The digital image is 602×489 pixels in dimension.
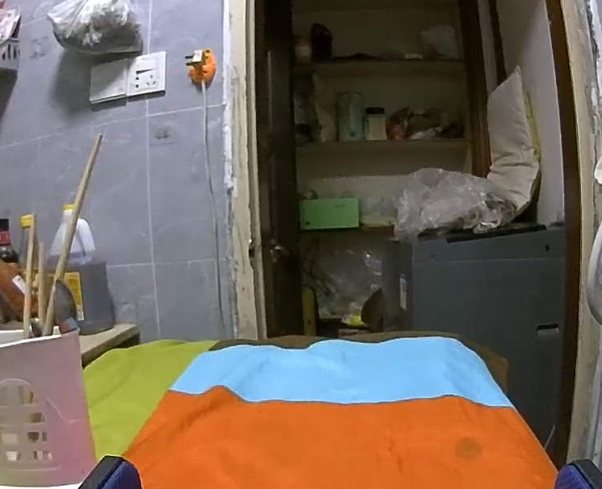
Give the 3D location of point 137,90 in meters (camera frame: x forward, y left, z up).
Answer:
(0.941, 0.331, 0.319)

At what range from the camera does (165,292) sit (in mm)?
961

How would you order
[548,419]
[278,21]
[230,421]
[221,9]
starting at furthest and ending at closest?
[278,21] → [548,419] → [221,9] → [230,421]

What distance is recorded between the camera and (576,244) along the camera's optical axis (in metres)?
0.94

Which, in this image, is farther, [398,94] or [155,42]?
[398,94]

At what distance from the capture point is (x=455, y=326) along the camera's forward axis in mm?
1257

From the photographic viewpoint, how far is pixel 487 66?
6.572 ft

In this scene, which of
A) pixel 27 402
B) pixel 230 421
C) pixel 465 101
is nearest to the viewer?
pixel 27 402

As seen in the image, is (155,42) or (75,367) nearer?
(75,367)

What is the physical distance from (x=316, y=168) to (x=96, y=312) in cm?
148.9

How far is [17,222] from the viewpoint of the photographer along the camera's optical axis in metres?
0.99

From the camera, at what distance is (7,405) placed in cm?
28.2

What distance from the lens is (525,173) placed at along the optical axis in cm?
159.1

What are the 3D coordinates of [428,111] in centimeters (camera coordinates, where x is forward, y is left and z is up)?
(215.5, -56.4, 61.3)

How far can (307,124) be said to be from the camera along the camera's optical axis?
2.16m

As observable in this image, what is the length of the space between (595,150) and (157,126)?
871mm

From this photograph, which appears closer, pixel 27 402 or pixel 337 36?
pixel 27 402

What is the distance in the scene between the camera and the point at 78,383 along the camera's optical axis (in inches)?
12.33

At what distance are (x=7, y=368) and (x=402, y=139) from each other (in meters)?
2.04

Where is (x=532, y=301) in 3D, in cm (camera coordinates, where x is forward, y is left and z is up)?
(125.2, -63.3, -14.2)

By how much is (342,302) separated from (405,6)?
4.741 ft

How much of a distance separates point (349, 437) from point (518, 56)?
1.73 m

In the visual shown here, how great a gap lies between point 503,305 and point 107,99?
1093 mm
